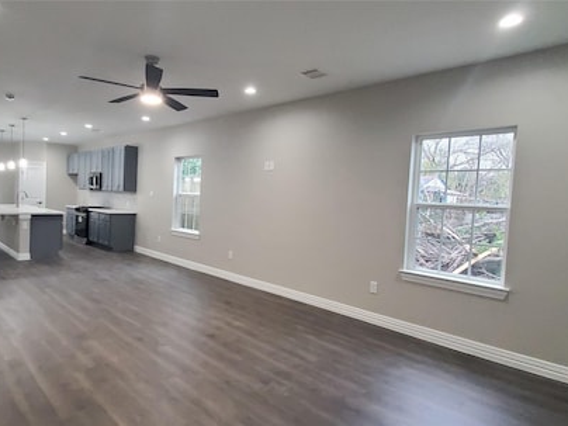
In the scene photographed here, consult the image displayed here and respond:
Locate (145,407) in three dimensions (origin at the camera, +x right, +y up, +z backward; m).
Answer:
(-0.86, -1.20, -2.28)

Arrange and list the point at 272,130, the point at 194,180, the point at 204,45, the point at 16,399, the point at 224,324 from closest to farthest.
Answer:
the point at 16,399
the point at 204,45
the point at 224,324
the point at 272,130
the point at 194,180

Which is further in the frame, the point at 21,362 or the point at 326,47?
the point at 326,47

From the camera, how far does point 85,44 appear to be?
9.97 feet

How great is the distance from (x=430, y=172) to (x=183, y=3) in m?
2.83

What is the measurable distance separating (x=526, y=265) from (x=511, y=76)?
5.15ft

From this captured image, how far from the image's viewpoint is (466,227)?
386 cm

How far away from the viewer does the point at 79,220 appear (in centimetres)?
861

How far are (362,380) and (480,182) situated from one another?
210 centimetres

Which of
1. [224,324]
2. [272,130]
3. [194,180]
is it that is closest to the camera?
[224,324]

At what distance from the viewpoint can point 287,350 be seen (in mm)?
3354

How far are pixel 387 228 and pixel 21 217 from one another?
5.87 metres

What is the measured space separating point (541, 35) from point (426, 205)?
1.61 meters

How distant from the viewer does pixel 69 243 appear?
819 centimetres

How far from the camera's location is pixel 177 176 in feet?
22.8

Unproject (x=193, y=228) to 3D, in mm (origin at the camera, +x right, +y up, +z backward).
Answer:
(-1643, -278, -6716)

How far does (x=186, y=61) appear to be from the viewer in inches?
137

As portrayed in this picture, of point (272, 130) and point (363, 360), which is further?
point (272, 130)

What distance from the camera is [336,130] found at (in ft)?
15.2

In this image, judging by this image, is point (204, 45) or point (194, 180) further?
point (194, 180)

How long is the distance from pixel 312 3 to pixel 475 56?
1.73 meters

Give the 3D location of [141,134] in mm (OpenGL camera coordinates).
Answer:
(-2978, 1636, -7640)

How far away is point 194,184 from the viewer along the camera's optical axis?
6.70m
